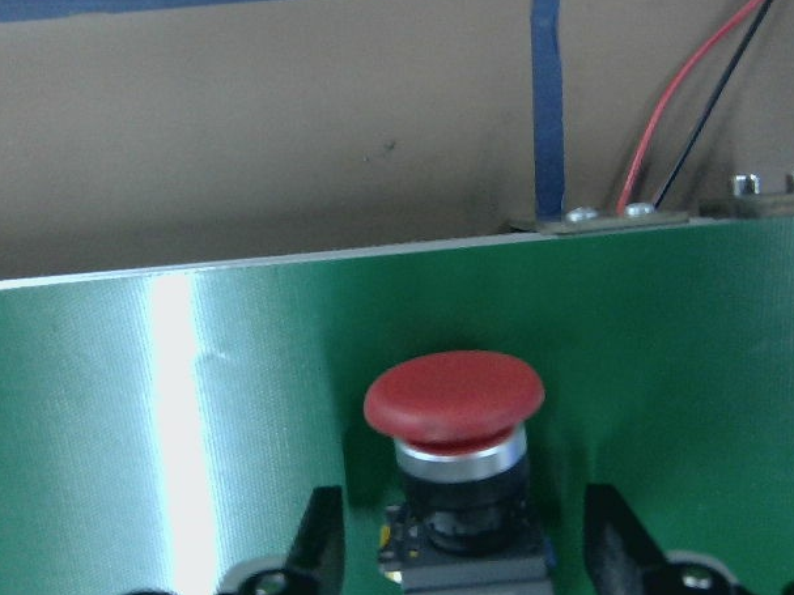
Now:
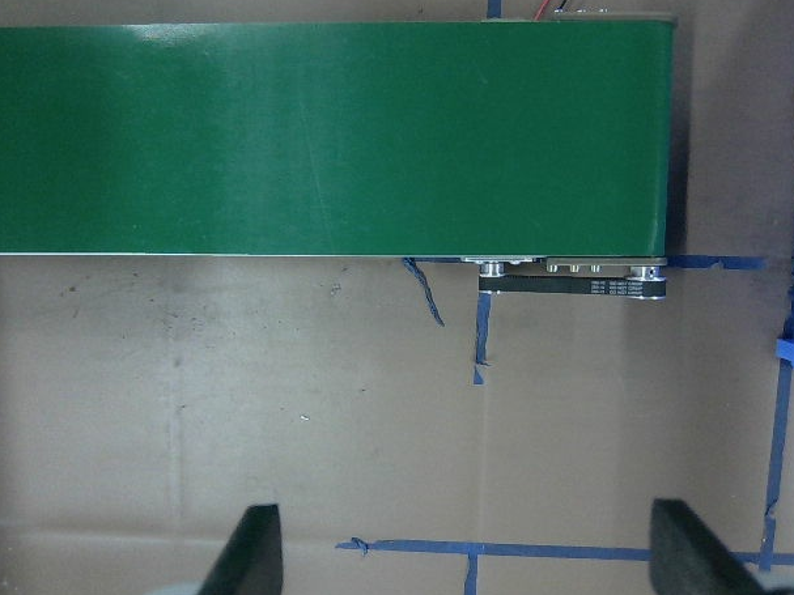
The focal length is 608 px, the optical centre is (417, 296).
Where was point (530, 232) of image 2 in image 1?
out of view
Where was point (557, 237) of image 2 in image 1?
out of view
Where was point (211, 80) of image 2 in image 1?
out of view
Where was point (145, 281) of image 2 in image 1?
out of view
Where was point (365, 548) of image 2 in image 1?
out of view
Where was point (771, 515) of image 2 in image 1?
out of view
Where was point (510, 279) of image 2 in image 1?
out of view
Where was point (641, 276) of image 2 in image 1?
out of view
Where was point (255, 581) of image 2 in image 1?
on the gripper
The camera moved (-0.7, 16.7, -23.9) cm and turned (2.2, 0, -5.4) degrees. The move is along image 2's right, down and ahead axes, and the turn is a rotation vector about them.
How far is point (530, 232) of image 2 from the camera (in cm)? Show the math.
Match in image 1: out of view, so can't triangulate
Estimated depth ≈ 40.2 cm
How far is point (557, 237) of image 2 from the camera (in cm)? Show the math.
Match in image 1: out of view, so can't triangulate
Estimated depth ≈ 40.1 cm
